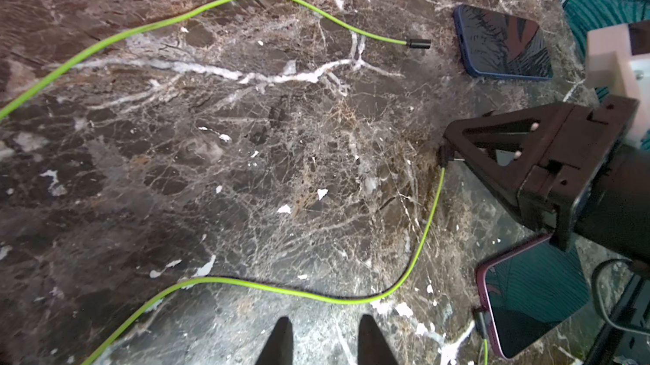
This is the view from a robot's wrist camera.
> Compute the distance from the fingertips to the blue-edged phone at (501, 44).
Estimated at 0.341 m.
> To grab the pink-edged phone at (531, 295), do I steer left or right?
Right, no doubt.
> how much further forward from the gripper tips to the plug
0.094 m ahead.
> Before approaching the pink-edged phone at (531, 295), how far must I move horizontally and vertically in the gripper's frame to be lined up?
It's 0.186 m right and 0.129 m down in the gripper's frame.
